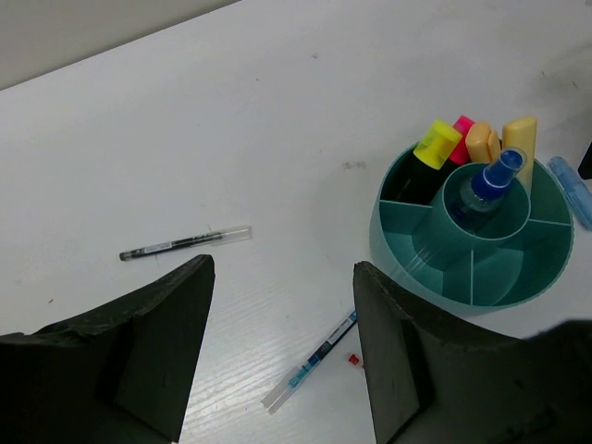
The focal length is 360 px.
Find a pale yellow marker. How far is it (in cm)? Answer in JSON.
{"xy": [477, 136], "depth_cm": 26.6}
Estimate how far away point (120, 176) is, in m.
0.427
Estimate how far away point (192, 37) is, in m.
0.496
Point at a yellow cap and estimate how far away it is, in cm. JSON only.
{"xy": [440, 139], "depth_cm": 28.8}
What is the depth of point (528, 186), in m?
0.301
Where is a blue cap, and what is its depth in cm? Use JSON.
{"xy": [490, 184], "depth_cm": 24.7}
